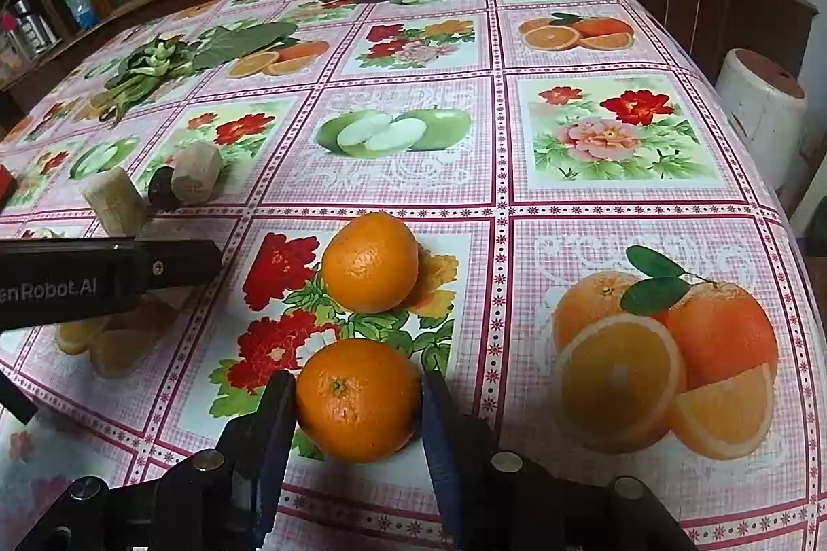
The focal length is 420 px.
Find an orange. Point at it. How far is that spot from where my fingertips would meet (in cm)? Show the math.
Where the fingertips would meet: at (355, 389), depth ~ 12.9 cm
Orange: at (358, 399), depth ~ 10.2 cm
Ahead = object depth - fingertip depth = 10.2 - 12.9 = -2.7 cm
Right of the fingertips ~ 0.1 cm
Down from the fingertips ~ -0.5 cm
Total distance = sqrt(ahead**2 + right**2 + down**2) = sqrt((-2.7)**2 + 0.1**2 + (-0.5)**2) = 2.7 cm
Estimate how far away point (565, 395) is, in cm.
11.2
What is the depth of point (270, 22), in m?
0.39
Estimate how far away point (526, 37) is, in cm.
24.4
